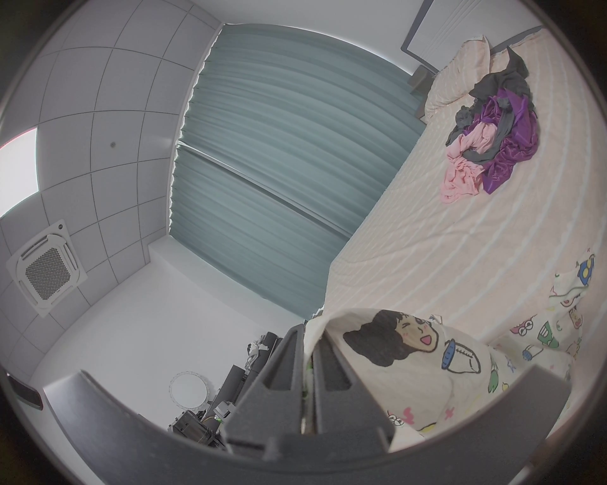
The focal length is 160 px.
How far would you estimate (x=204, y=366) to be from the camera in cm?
160.4

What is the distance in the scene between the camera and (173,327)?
174.9 cm

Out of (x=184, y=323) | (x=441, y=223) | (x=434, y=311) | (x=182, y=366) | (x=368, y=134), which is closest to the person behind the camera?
(x=434, y=311)

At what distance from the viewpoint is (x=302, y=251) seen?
6.496 ft

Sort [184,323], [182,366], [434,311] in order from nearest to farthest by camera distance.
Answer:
[434,311] → [182,366] → [184,323]

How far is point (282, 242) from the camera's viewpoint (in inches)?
78.33

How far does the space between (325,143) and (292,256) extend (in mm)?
1338

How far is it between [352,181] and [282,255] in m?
1.209

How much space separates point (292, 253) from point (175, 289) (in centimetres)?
198.2

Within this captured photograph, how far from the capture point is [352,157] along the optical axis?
1.401 m

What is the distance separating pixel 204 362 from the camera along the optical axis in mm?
1640

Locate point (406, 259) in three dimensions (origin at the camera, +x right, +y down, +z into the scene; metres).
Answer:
(0.390, 0.064, 0.556)

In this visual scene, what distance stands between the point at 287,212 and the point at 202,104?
1742 millimetres

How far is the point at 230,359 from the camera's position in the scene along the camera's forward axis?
72.22 inches

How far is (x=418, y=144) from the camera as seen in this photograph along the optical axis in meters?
0.902

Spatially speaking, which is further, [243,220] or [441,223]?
[243,220]

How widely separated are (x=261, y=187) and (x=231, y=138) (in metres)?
0.660

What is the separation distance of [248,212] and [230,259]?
0.856 m

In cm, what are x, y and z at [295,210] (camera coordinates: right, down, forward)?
(-7.9, -34.8, 176.0)

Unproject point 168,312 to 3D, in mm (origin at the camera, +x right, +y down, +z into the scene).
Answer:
(-1959, 1022, 1843)

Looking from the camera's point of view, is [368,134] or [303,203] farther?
[303,203]

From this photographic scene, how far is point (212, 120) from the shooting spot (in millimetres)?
1479

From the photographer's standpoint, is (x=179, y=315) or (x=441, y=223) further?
(x=179, y=315)
